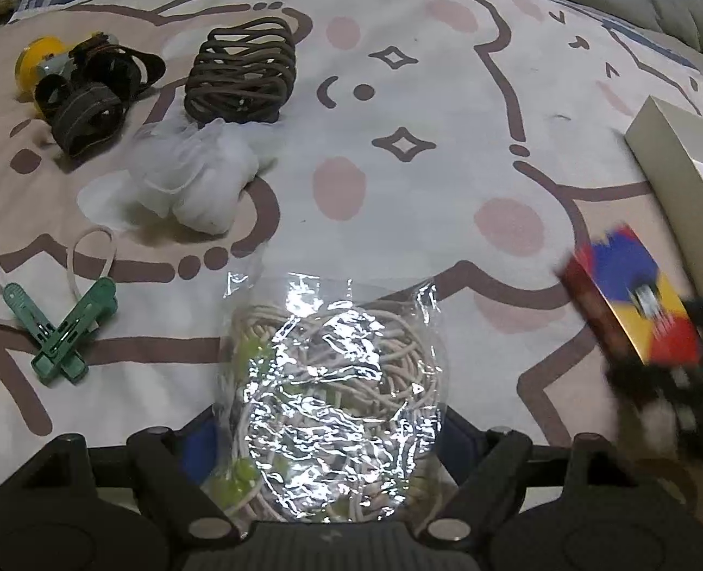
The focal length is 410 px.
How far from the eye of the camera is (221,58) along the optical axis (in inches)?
8.22

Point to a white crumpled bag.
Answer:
(194, 181)

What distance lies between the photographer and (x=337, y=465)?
118mm

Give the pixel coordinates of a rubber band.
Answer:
(330, 408)

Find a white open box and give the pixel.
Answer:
[683,175]

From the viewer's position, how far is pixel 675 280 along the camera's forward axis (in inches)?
8.22

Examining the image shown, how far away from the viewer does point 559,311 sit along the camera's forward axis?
0.185 metres

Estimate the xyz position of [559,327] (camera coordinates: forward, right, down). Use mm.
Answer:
(181, 103, 19)

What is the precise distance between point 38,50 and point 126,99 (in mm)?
103

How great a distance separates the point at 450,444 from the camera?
12.0cm

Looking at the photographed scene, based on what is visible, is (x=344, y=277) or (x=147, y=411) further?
(x=344, y=277)

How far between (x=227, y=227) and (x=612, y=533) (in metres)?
0.187

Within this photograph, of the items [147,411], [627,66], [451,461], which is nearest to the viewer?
[451,461]

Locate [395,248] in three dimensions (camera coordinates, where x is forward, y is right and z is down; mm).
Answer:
(194, 21, -18)

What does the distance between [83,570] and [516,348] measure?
0.179 metres

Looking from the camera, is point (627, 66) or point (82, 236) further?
point (627, 66)

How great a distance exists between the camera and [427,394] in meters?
0.134

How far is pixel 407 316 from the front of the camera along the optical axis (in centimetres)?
15.0

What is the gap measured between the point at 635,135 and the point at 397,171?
0.725ft

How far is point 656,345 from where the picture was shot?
0.519 ft
